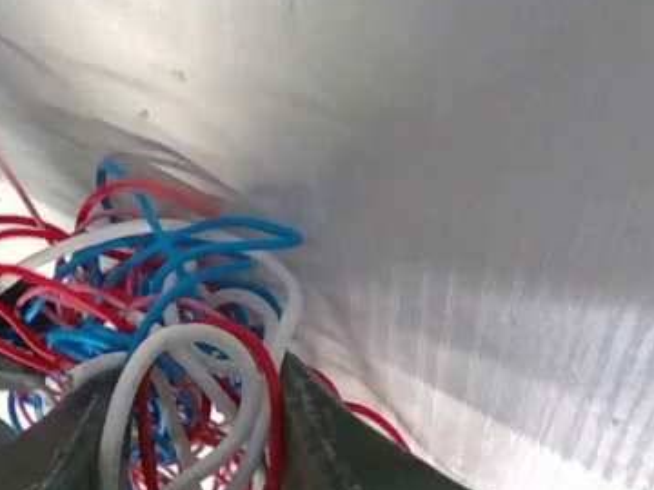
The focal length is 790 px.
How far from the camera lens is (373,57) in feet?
0.36

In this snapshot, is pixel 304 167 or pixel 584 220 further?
pixel 304 167

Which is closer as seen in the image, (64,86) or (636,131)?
(636,131)

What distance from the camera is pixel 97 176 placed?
171 millimetres

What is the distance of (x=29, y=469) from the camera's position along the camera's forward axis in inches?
3.28

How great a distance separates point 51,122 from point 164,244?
4.4 cm

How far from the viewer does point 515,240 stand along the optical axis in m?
0.12

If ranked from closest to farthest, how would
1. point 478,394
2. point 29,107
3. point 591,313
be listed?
point 591,313
point 478,394
point 29,107

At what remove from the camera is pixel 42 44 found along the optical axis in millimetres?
152

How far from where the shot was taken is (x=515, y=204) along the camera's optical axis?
11.4cm

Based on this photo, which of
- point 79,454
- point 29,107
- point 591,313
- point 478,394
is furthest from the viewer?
point 29,107

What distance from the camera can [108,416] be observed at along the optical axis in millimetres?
107

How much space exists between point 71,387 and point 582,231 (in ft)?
0.27

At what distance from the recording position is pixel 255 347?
0.443 ft

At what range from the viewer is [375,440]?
0.10 m

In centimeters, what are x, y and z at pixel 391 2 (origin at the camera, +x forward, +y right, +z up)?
(10.3, 0.8, 3.1)

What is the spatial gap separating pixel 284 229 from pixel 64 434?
63mm

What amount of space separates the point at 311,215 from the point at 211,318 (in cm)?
2.6

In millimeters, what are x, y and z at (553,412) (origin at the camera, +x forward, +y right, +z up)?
(140, 38, -29)

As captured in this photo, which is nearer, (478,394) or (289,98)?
(289,98)

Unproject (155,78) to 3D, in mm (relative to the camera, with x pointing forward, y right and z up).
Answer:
(139, -32, 30)

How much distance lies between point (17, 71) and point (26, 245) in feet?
0.22
